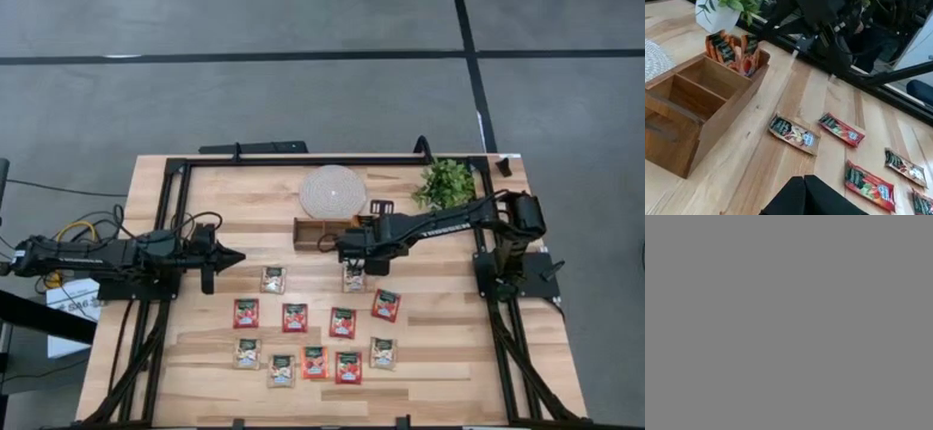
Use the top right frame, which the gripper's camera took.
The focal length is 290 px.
[request] In the direction the gripper is pointing, how far off is the brown wooden three-compartment tray @ (682, 114)? Round it.
[reply] 13cm
[request] Tell me the sideways distance I'd have to cover to line up with the brown wooden three-compartment tray @ (682, 114). Round it.
[reply] left by 9cm
